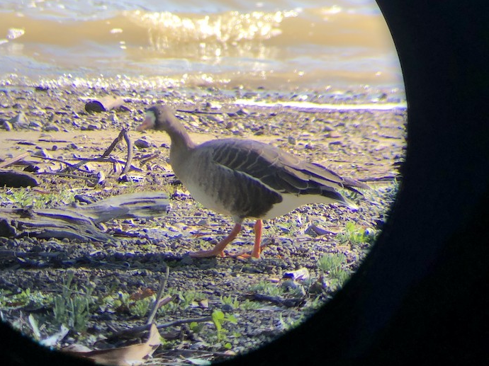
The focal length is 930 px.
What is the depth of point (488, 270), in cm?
136.1
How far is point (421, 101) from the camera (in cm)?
137.2
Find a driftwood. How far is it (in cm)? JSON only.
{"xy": [41, 219], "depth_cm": 270.5}
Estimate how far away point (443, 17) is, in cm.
135.6
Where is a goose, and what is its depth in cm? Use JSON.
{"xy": [244, 178], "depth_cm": 265.1}
